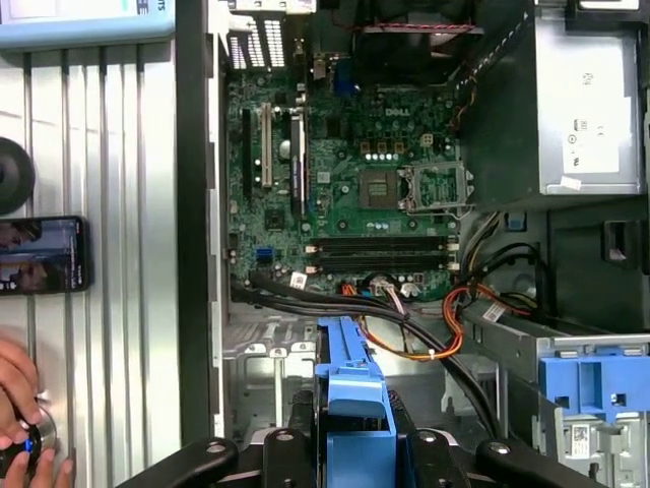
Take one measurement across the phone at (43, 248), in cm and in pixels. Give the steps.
True span ~ 7.9 cm
Edge pixels: (42, 217), (45, 292)
Span in the image = sqrt((45 - 42)**2 + (292 - 217)**2) = 75 px
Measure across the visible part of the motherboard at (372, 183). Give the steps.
True span ~ 24.9 cm
Edge pixels: (228, 172), (469, 191)
Span in the image = sqrt((469 - 228)**2 + (191 - 172)**2) = 242 px
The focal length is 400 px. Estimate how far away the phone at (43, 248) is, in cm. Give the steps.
Distance = focal length * true span / span in the image = 400 * 7.9 / 75 = 42.1 cm
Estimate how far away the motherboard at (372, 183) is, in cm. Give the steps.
Distance = focal length * true span / span in the image = 400 * 24.9 / 242 = 41.2 cm
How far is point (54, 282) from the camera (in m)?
0.416
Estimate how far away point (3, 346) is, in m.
0.412
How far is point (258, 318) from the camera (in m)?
0.432
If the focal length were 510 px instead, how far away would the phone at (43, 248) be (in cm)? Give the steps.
Distance = focal length * true span / span in the image = 510 * 7.9 / 75 = 53.7 cm
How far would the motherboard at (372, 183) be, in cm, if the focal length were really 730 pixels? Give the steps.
Distance = focal length * true span / span in the image = 730 * 24.9 / 242 = 75.1 cm
